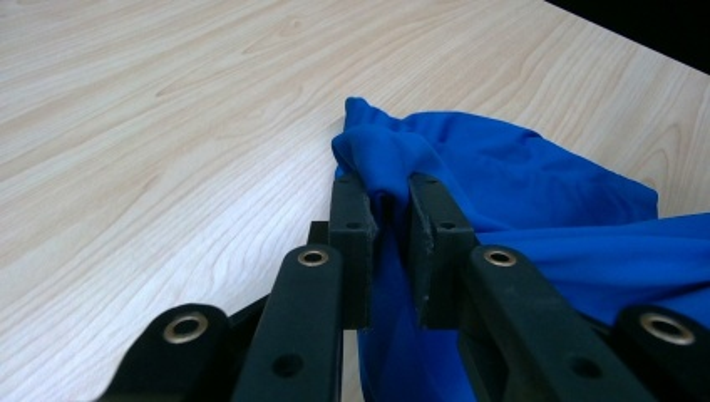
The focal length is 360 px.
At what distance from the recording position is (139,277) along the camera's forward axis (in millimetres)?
184

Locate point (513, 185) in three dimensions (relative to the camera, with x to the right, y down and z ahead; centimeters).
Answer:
(10.3, -1.0, 23.3)

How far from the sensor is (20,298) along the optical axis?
0.173m

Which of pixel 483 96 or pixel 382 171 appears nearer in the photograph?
pixel 382 171

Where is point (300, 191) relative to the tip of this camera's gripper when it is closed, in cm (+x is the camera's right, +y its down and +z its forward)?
(-4.3, -1.2, 11.0)

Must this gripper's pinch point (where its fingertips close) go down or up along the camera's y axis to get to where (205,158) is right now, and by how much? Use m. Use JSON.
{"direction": "up", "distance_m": 0.033}

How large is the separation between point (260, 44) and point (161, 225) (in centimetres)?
17.8

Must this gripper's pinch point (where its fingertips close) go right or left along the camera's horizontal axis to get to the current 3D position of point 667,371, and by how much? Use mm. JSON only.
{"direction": "right", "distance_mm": 34}

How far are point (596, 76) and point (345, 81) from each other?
229mm

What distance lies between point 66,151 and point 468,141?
10.22 inches

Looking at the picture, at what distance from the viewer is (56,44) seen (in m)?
0.278

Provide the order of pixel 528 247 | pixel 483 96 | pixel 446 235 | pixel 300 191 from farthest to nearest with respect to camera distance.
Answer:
pixel 483 96 > pixel 300 191 > pixel 528 247 > pixel 446 235

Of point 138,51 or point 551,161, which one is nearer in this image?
point 551,161

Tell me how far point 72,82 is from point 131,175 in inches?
4.05

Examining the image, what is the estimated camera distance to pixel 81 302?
17.5 cm

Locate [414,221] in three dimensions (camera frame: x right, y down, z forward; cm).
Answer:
(1.5, 0.5, 9.0)

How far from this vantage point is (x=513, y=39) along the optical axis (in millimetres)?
345

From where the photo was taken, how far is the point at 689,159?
0.892ft

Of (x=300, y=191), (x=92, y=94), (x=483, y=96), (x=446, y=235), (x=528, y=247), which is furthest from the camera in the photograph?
(x=483, y=96)

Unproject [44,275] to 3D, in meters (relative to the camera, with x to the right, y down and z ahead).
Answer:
(-0.155, 0.038, 0.180)

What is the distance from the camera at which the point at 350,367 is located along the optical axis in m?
0.169

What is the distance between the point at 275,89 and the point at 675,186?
0.297m

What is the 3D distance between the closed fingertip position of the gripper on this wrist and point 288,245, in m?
0.102

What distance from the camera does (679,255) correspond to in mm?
165

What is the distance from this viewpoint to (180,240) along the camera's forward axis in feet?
0.648

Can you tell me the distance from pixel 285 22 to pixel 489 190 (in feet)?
0.761
